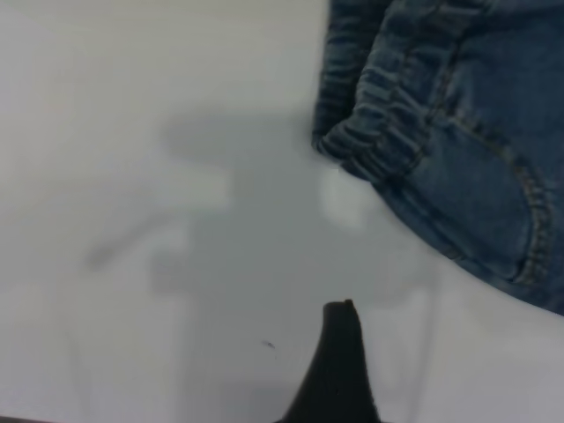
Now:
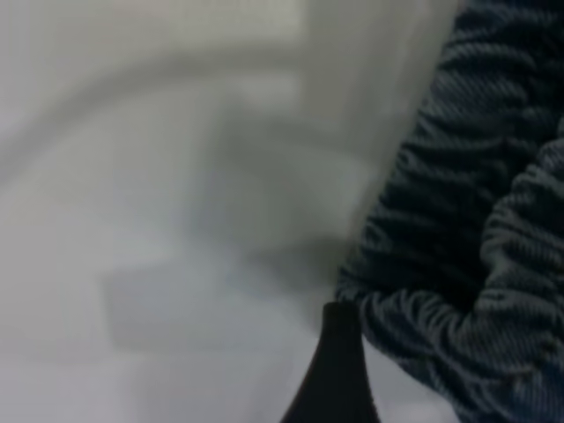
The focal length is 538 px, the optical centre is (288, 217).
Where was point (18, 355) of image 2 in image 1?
[186, 226]
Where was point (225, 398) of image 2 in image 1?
[273, 234]
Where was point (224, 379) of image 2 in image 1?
[271, 226]
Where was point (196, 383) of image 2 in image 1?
[260, 229]
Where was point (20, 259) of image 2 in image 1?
[184, 183]
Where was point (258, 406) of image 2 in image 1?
[288, 236]
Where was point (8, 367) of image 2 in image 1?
[182, 233]
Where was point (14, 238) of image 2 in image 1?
[181, 175]
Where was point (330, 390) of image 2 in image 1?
on the gripper
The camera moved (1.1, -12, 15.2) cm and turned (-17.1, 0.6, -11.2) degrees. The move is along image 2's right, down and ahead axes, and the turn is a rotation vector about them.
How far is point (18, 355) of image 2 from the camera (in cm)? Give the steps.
In image 1: (186, 226)
Lens distortion: small
Corrected for the turn = (186, 226) rotated by (17.1, -0.6, 11.2) degrees = (192, 40)
Disparity in y = 40 - 355 = -315 px
Pixels from centre = 40 - 217 = -177 px
Depth = (focal length * move down - pixels from centre * move ahead) / disparity = (538 * (-12) - (-177) * 15.2) / (-315) = (-6456 - (-2690.4)) / (-315) = -3765.6 / (-315) = 12.0 cm
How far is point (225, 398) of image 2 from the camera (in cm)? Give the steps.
In image 1: (273, 234)
Lens distortion: small
Corrected for the turn = (273, 234) rotated by (17.1, -0.6, 11.2) degrees = (280, 67)
Disparity in y = 67 - 398 = -331 px
Pixels from centre = 67 - 217 = -150 px
Depth = (focal length * move down - pixels from centre * move ahead) / disparity = (538 * (-12) - (-150) * 15.2) / (-331) = (-6456 - (-2280)) / (-331) = -4176 / (-331) = 12.6 cm
